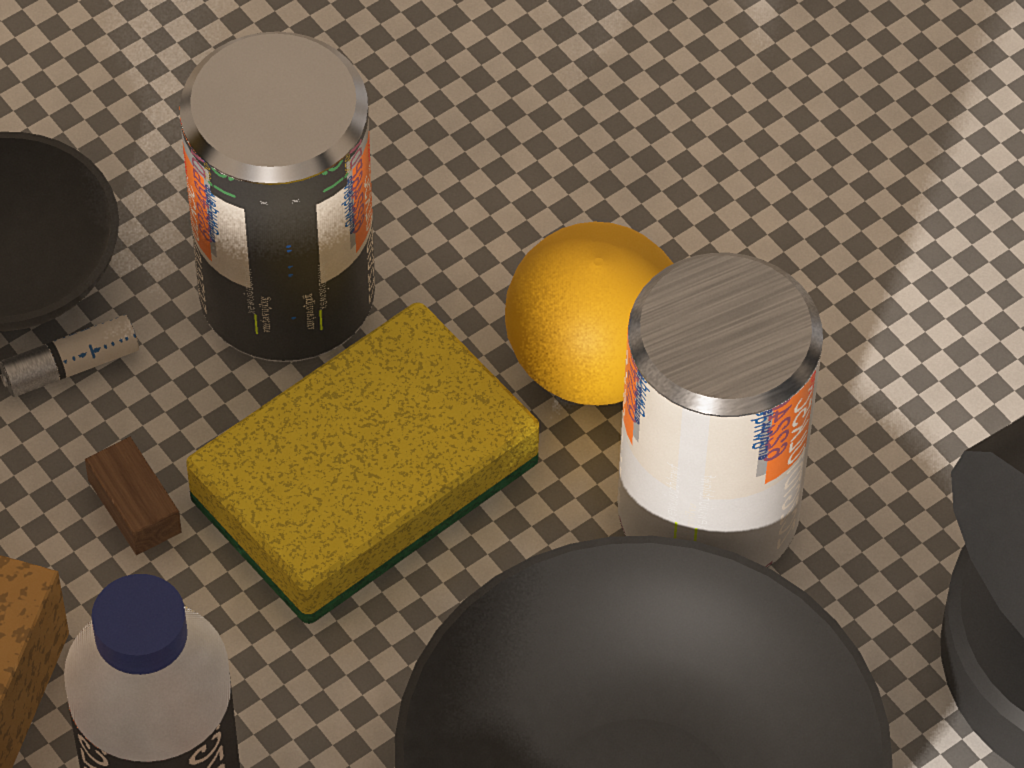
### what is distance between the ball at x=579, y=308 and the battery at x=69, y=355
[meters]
0.19 metres

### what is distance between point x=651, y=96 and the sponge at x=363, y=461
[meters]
0.21 metres

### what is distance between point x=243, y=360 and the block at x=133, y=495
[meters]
0.08 metres

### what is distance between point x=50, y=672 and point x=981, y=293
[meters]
0.38 metres

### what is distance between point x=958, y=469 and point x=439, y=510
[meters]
0.20 metres

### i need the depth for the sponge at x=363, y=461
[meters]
1.42 metres

